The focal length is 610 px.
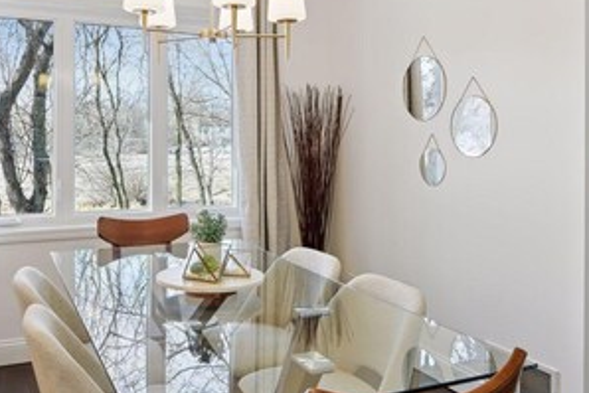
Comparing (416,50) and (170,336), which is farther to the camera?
(416,50)

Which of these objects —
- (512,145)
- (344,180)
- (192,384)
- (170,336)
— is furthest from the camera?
(344,180)

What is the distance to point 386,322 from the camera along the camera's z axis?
6.79ft

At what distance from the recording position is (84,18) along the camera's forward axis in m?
3.72

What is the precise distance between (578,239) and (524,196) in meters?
0.33

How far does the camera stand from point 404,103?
144 inches

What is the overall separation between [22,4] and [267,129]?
1699 mm

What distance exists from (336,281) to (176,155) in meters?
1.91

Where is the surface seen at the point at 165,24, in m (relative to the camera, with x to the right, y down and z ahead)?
(-0.49, -0.65, 2.22)

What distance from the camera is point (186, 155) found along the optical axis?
162 inches

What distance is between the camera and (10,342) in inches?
141

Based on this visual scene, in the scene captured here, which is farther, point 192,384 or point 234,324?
point 234,324

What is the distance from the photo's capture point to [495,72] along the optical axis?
2999 mm

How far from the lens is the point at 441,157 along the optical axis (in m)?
3.39

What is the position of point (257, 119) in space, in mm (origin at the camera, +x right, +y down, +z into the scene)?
(-247, -514, 3993)

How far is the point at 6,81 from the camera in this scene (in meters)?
3.58

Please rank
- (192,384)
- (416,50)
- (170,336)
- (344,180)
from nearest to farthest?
(192,384) → (170,336) → (416,50) → (344,180)

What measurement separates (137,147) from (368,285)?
2.16 meters

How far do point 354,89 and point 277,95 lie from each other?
0.53 metres

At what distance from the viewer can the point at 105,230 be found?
10.8 feet

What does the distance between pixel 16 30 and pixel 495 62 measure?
2757 mm

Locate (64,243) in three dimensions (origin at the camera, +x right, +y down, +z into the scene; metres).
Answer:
(-1.40, 0.28, 3.69)

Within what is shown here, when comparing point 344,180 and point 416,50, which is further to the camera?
point 344,180
